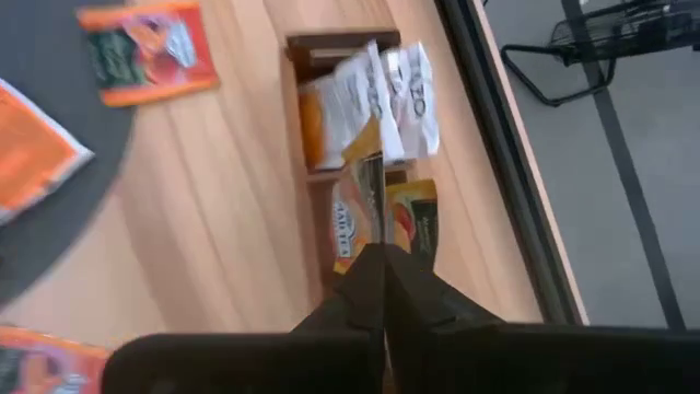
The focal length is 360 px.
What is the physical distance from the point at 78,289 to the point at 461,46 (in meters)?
0.330

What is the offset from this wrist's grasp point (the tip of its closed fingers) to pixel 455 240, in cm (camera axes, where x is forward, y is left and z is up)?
(17.5, -7.7, -1.5)

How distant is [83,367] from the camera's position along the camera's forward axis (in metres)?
0.233

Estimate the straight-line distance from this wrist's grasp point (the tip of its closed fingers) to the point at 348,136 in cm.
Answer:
12.9

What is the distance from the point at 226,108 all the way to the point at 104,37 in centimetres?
9.2

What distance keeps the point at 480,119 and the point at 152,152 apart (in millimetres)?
251

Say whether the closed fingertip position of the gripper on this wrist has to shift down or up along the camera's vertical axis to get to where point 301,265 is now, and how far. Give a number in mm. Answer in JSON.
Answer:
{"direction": "down", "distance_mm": 31}

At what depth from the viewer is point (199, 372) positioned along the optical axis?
0.116 ft

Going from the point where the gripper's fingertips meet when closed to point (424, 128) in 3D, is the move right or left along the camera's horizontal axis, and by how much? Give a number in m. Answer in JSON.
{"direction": "right", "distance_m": 0.035}

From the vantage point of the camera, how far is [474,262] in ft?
0.940

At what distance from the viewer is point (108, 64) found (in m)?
0.239

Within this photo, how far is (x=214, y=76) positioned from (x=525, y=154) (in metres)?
0.244

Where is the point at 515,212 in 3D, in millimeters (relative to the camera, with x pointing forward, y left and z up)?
(289, -138, -11)

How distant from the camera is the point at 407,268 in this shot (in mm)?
85

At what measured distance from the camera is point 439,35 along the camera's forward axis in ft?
0.944

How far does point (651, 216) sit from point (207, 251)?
1.681m

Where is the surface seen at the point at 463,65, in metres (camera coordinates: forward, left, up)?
(0.288, -0.095, 0.109)

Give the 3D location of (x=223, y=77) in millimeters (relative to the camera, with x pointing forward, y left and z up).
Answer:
(257, 89, 89)

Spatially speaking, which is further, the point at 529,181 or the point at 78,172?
the point at 529,181

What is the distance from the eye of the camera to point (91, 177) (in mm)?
237

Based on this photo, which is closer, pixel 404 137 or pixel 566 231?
pixel 404 137

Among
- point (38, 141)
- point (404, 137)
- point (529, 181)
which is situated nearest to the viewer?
point (404, 137)

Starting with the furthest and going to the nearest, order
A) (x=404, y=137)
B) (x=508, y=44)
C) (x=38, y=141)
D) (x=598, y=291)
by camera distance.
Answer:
(x=598, y=291) > (x=508, y=44) > (x=38, y=141) > (x=404, y=137)

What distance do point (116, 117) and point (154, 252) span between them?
96 mm

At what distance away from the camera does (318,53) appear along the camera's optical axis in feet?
0.704

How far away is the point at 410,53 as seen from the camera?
0.671ft

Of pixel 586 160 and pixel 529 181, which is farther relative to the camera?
pixel 586 160
